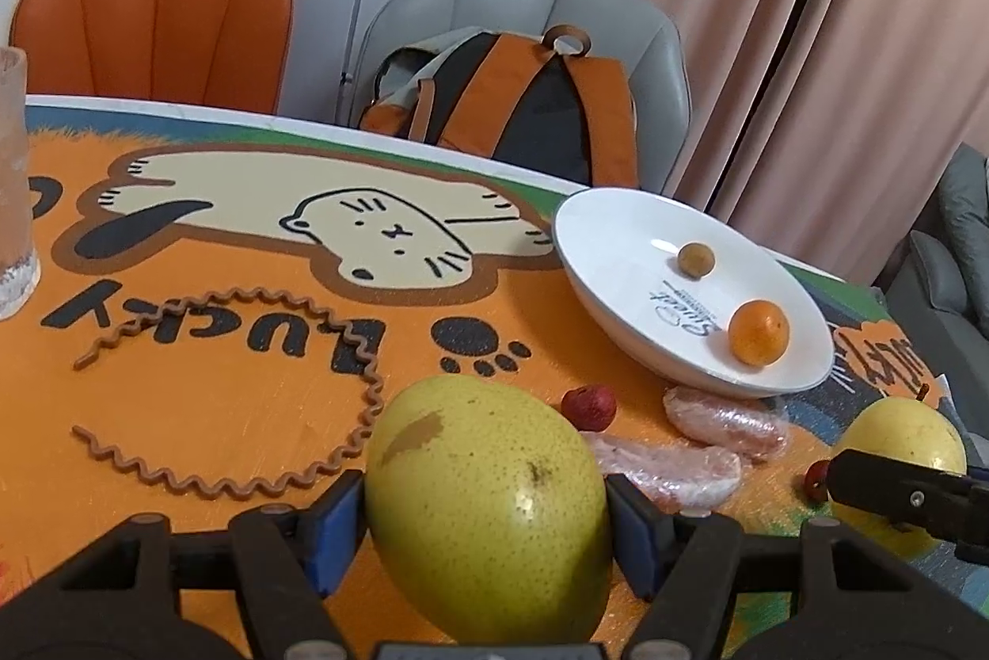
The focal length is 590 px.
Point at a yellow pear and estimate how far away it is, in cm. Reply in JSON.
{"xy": [487, 514], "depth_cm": 11.6}
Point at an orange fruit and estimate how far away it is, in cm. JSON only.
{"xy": [760, 325], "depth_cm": 34.0}
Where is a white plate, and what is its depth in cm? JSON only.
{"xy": [619, 238], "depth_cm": 41.2}
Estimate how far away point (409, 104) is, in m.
0.686
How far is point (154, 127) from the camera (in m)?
0.408
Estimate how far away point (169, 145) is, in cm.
39.2
